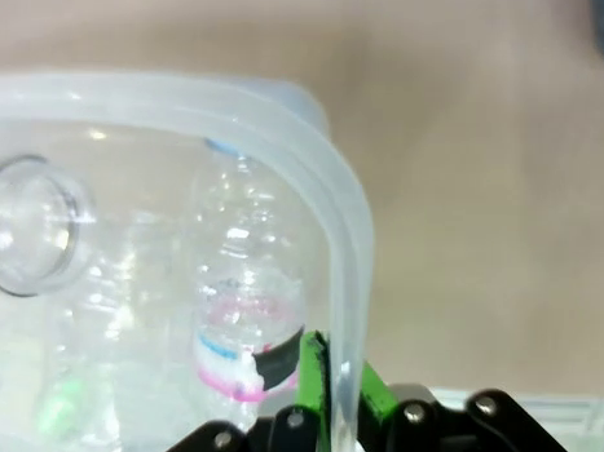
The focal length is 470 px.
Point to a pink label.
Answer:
(226,371)

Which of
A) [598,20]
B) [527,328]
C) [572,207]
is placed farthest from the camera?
[527,328]

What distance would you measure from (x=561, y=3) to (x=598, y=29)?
30 mm

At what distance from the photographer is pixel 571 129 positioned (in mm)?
275

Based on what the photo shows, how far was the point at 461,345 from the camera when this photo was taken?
354mm

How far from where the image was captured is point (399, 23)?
274mm

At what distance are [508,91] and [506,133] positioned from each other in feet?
0.095

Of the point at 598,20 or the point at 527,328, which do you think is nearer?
the point at 598,20

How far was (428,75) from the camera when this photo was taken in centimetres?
28.3

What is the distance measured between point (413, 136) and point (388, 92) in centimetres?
3.3

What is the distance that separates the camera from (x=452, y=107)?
0.288 m

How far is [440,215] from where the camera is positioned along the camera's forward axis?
0.317 metres

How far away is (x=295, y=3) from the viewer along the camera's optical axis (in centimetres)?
28.2

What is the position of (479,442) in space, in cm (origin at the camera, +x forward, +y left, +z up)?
(9.7, -4.2, -5.1)

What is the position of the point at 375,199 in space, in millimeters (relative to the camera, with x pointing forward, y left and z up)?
(323, -51, 19)

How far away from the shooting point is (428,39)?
0.275 metres

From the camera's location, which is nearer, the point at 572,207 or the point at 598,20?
the point at 598,20

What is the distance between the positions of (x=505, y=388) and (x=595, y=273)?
0.419 ft
